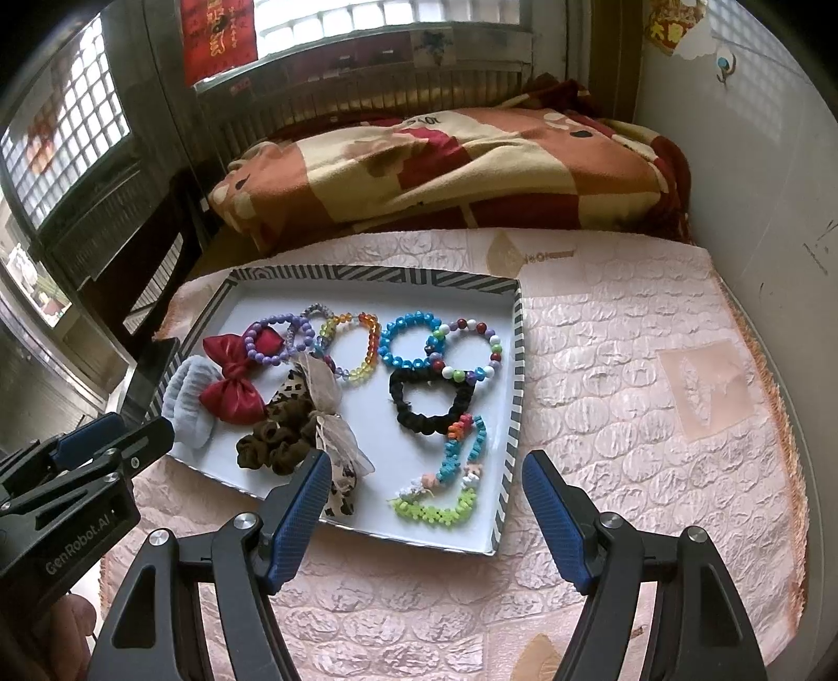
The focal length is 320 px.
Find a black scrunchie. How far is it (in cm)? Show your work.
Location: (423, 424)
Edge pixels: (390, 387), (461, 415)
Size in the image = √((461 − 390)² + (415 − 387)²) = 76 px
True size ≈ 5.8 cm
Depth = focal length × true size ÷ size in the image = 320 × 5.8 ÷ 76 = 24.4 cm
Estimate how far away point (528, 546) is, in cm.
18.8
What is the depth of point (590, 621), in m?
0.043
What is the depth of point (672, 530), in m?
0.172
